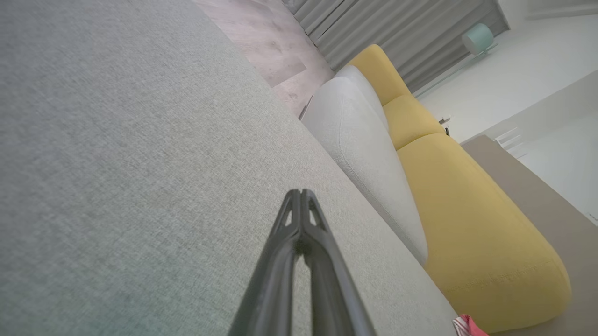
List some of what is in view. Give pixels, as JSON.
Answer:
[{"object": "garment", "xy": [467, 325]}]

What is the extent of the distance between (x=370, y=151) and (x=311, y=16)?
10.393 feet

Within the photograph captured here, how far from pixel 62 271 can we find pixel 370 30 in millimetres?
3716

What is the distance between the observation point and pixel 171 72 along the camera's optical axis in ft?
0.637

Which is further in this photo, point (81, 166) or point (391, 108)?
point (391, 108)

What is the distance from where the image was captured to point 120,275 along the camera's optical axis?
0.338 feet

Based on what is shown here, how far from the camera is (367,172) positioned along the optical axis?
2.113ft

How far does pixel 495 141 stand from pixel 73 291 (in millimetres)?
2100

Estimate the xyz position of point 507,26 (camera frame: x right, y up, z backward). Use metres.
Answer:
(2.607, 1.890, -2.682)

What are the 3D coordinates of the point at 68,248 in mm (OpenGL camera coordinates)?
(-100, -31, -94)

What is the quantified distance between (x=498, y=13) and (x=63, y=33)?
411.6 centimetres

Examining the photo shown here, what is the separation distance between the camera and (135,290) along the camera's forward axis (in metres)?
0.104

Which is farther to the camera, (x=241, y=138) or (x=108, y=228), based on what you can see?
(x=241, y=138)

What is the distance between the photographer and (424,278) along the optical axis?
0.453 metres

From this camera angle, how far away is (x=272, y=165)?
0.759ft

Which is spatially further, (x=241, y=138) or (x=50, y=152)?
(x=241, y=138)

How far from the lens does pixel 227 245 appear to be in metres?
0.150

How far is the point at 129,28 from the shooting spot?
185mm
